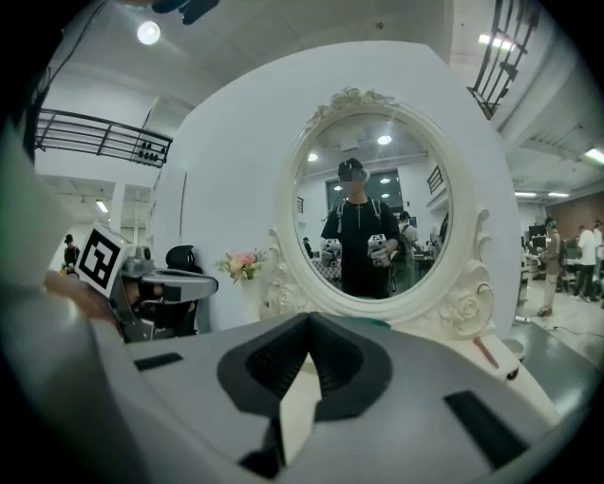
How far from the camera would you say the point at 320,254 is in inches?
17.10

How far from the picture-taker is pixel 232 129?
0.719 m

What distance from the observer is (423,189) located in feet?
0.977

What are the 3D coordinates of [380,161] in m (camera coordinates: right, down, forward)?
(0.230, -0.239, 0.355)

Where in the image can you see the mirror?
(374, 219)

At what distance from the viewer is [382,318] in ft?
0.955

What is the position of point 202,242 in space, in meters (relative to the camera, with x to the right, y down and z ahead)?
(-0.642, 0.001, 0.823)

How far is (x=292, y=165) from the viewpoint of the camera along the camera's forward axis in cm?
44.2

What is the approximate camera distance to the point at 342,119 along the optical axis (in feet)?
1.252

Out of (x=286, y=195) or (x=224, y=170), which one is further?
(x=224, y=170)

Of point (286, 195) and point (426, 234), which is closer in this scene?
point (426, 234)

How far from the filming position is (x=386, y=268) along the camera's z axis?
13.60 inches

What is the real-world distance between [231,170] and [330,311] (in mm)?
791

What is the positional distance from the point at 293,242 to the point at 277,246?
61 mm

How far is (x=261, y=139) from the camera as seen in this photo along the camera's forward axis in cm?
55.7

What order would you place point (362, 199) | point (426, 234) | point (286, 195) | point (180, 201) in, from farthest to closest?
point (180, 201) > point (286, 195) > point (362, 199) > point (426, 234)

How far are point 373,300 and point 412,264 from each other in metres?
0.139

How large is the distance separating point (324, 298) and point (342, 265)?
106 mm
